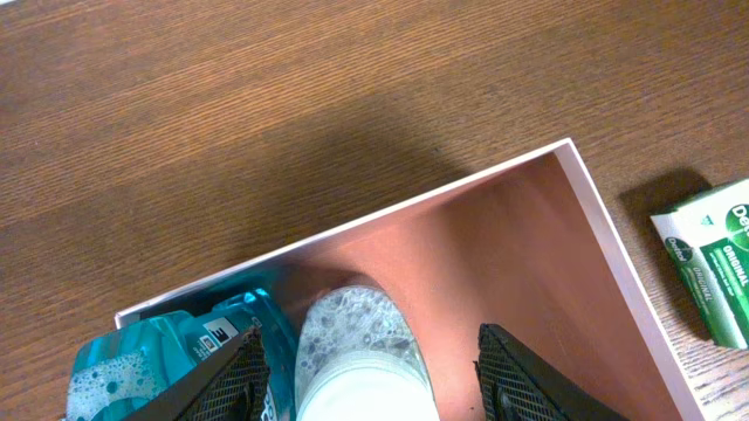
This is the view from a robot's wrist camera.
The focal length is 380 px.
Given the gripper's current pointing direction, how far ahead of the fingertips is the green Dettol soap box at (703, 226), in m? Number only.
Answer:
0.123
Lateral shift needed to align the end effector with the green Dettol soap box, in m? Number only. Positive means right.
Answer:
+0.192
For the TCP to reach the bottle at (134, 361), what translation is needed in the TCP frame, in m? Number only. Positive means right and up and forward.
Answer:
(-0.064, -0.008, +0.002)
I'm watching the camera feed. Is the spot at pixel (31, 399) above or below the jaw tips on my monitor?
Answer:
below
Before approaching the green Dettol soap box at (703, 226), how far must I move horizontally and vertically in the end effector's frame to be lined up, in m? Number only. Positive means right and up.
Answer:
(+0.192, -0.032)
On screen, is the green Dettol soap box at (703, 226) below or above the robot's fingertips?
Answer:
above
